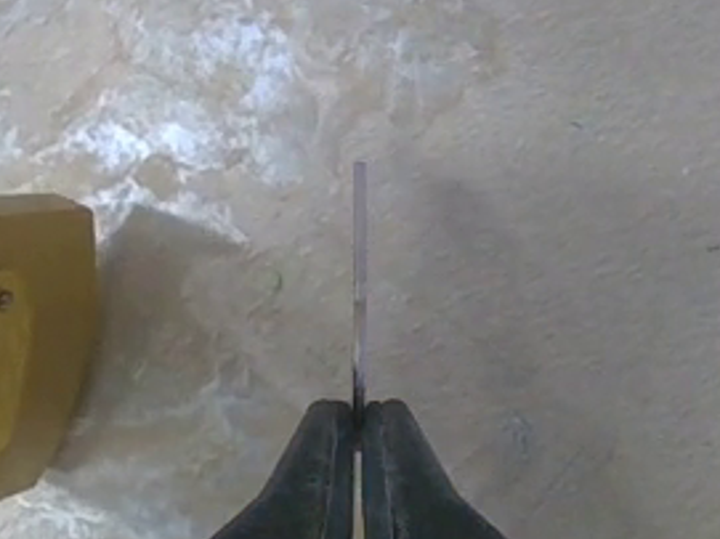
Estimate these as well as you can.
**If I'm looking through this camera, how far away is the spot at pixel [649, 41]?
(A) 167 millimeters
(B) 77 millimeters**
(A)

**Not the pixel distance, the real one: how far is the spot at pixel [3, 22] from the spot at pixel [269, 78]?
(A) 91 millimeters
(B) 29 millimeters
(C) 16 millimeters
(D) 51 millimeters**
(D)

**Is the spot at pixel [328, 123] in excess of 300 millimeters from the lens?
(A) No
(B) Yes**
(A)

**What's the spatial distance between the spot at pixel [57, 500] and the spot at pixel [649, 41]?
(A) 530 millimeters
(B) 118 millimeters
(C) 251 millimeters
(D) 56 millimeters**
(B)

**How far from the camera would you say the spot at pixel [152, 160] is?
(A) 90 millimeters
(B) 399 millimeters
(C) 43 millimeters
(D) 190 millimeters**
(D)

